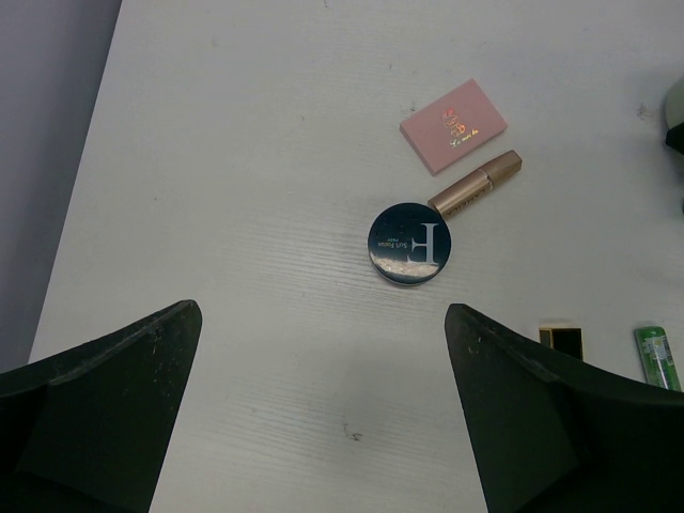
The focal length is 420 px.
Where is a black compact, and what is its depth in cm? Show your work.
Position in the image: (409, 237)
Endpoints: (368, 244), (450, 244)
Span in pixels = 450 - 368 = 82 px
Actual span: about 6.2 cm
Distance = focal length * actual span / span in pixels = 420 * 6.2 / 82 = 31.8 cm
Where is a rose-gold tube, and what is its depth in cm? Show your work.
Position in the image: (471, 187)
Endpoints: (437, 210), (518, 156)
Span in pixels = sqrt((518 - 437)^2 + (210 - 156)^2) = 97 px
Actual span: about 7.7 cm
Distance = focal length * actual span / span in pixels = 420 * 7.7 / 97 = 33.3 cm
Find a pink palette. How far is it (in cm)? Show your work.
Position in the image: (456, 123)
Endpoints: (415, 150), (490, 102)
Span in pixels = sqrt((490 - 415)^2 + (150 - 102)^2) = 89 px
Actual span: about 7.5 cm
Distance = focal length * actual span / span in pixels = 420 * 7.5 / 89 = 35.4 cm
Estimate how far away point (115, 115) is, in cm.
37.7
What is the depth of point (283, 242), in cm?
35.0
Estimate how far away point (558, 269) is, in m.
0.331
